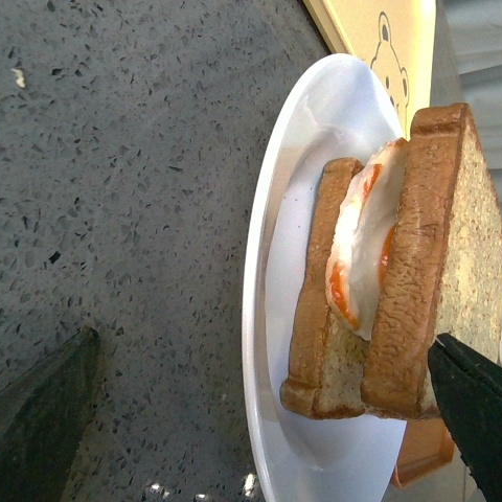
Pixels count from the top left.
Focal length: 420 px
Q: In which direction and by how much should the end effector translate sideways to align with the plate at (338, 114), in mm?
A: I'd say 39 millimetres right.
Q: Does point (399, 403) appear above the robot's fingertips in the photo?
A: No.
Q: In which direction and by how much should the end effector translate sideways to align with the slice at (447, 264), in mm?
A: I'd say 70 millimetres right.
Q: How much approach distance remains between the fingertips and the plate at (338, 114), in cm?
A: Close to 9.9 centimetres.
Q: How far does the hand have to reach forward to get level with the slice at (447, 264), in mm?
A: The slice at (447, 264) is 47 millimetres ahead.
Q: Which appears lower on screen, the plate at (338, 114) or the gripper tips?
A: In the image, the gripper tips appear lower than the plate at (338, 114).
